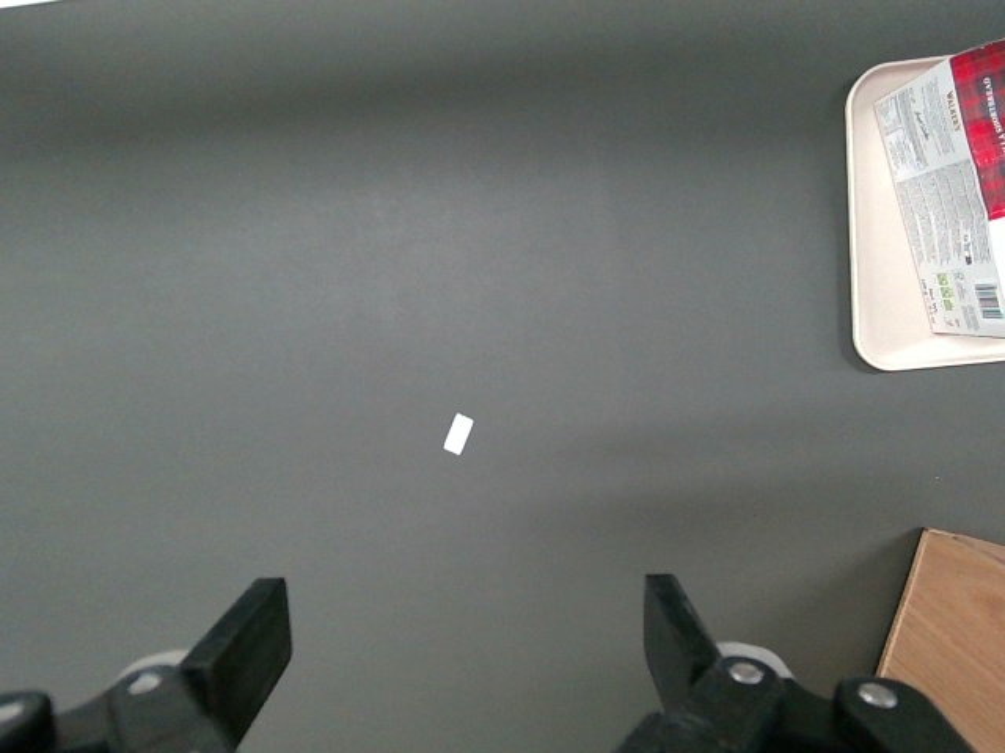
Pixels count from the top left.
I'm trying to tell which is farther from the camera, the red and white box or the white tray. the white tray
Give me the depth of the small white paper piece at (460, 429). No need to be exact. approx. 57 centimeters
